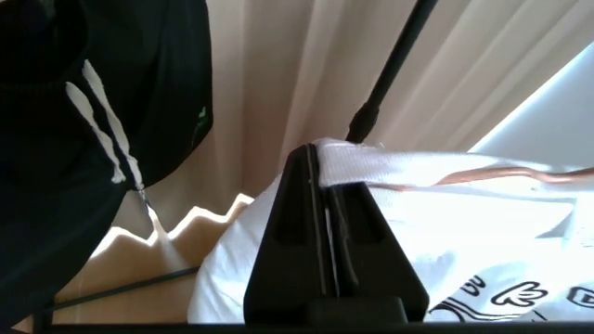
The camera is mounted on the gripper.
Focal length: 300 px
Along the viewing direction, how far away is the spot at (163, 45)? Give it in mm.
367 millimeters

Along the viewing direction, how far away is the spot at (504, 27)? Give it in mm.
721 millimeters

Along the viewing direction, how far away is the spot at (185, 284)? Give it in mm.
982 millimeters

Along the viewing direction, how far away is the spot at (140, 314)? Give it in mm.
912 millimeters

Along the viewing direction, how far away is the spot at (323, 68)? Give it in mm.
667 millimeters

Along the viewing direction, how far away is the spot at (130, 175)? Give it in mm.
347 millimeters

